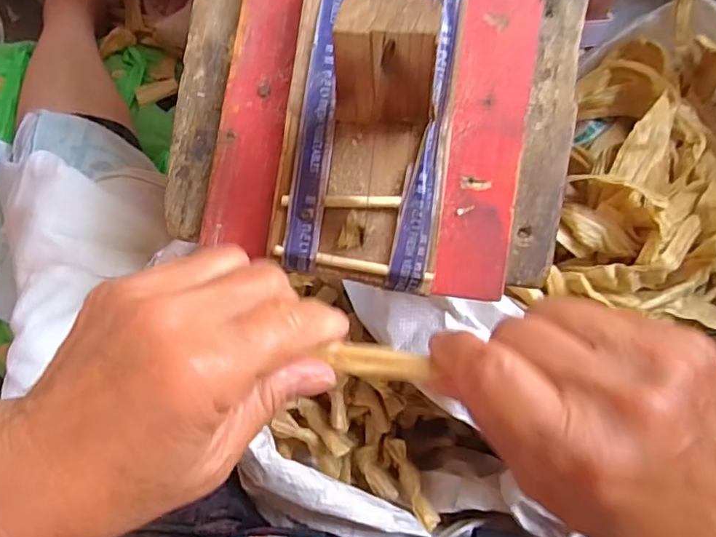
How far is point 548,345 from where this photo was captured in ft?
0.654

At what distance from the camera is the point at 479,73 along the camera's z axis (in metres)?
0.301

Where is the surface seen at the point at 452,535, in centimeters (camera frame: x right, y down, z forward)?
(7.2, 20.9, 45.1)

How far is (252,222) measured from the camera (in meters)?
0.296

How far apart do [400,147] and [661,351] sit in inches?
5.92

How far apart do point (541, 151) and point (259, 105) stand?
16.2cm

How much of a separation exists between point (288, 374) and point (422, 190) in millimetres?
121

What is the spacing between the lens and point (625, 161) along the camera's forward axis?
511 millimetres

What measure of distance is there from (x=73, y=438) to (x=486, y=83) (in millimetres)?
262

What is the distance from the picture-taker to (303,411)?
1.514 feet

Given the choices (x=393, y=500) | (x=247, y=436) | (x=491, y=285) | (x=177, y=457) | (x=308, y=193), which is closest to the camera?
(x=177, y=457)

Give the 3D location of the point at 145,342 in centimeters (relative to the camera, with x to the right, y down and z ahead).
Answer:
(-6.9, 2.3, 17.0)

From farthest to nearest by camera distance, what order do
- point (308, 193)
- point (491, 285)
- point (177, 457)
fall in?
point (491, 285) → point (308, 193) → point (177, 457)

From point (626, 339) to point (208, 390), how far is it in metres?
0.141

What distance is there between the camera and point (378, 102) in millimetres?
260

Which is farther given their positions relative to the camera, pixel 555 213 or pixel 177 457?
pixel 555 213

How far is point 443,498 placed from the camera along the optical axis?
47.2cm

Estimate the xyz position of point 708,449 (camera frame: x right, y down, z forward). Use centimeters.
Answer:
(11.0, 5.6, 18.6)

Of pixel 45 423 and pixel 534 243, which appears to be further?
pixel 534 243

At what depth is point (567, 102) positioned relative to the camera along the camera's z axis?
12.42 inches

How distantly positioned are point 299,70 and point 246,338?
6.42 inches

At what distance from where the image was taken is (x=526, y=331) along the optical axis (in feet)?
0.673
